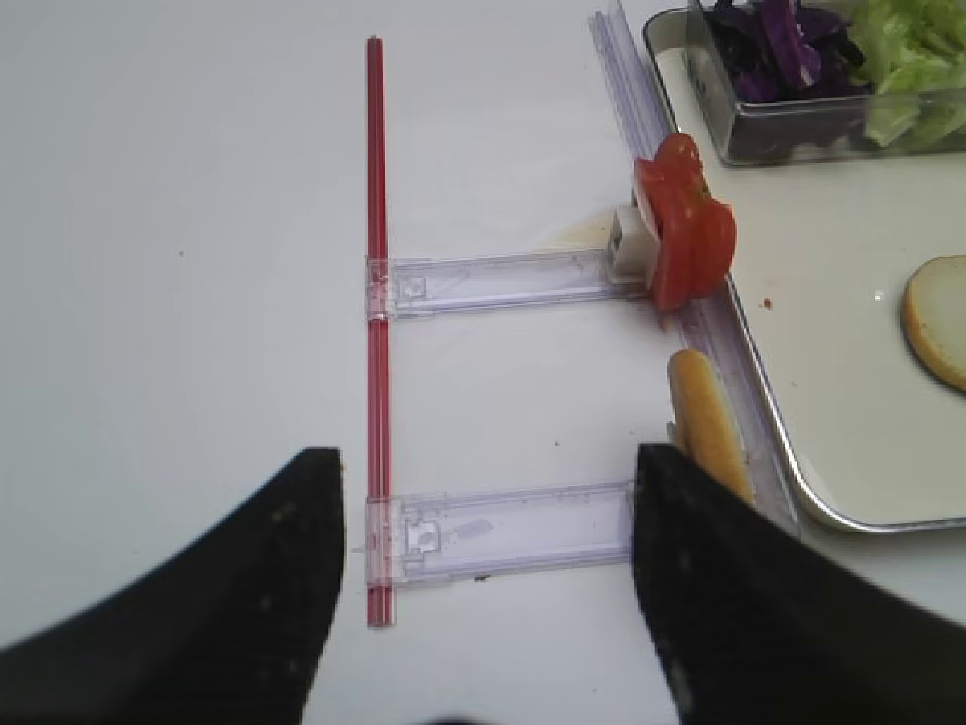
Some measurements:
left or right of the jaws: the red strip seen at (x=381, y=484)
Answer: left
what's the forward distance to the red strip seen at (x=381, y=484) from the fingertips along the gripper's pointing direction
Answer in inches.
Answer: 7.6
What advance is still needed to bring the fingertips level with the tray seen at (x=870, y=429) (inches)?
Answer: 8.3
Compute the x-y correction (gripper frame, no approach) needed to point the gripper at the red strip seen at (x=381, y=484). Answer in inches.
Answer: 1.9 left and 4.9 down
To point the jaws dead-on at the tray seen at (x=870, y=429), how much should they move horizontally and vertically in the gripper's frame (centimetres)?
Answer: 18.6 right and 10.6 down
